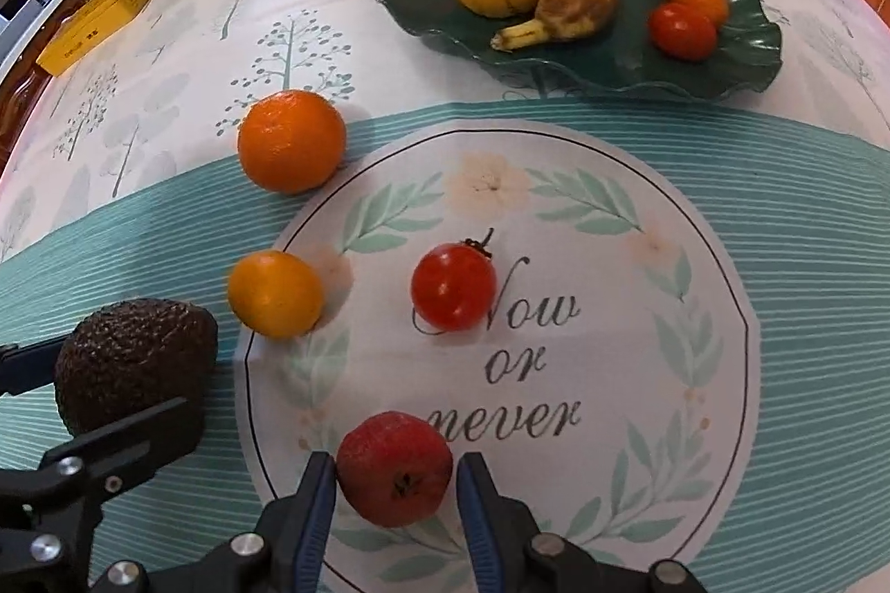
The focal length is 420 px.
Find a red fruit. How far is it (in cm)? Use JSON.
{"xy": [395, 468], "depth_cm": 10.9}
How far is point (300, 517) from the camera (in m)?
0.09
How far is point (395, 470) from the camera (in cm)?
10.9
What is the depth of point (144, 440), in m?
0.10
